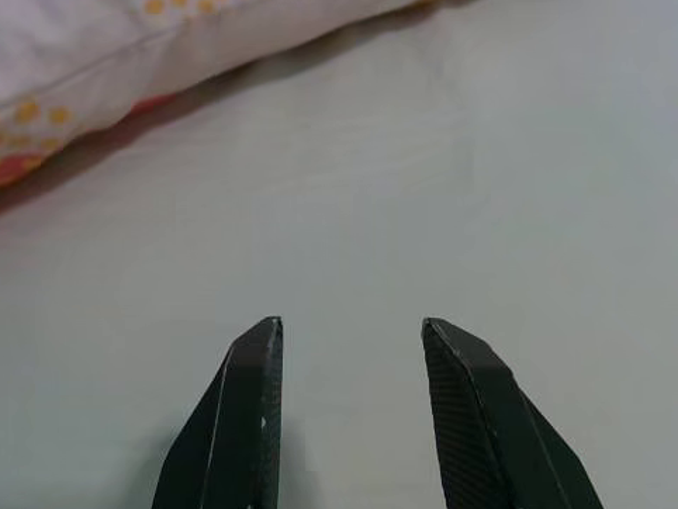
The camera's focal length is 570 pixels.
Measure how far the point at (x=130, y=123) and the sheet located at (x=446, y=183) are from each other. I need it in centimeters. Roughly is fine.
about 16 cm
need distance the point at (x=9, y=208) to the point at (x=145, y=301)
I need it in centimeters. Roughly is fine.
about 8 cm
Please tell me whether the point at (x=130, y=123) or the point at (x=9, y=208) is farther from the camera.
the point at (x=130, y=123)
